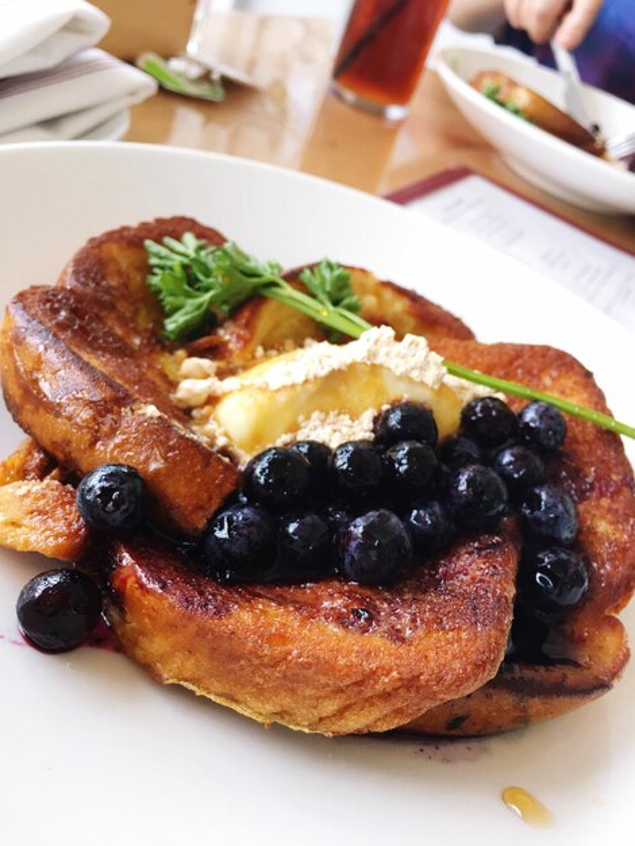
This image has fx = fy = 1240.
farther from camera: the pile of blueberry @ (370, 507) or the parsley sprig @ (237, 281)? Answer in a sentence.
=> The parsley sprig, it's more distant.
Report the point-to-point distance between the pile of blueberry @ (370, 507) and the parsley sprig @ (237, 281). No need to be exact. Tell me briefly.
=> Around 0.08 meters.
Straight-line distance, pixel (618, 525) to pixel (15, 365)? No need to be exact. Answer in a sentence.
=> My estimate is 0.14 meters.
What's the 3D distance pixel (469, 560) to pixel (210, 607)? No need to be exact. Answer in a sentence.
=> It comes to 0.06 meters.
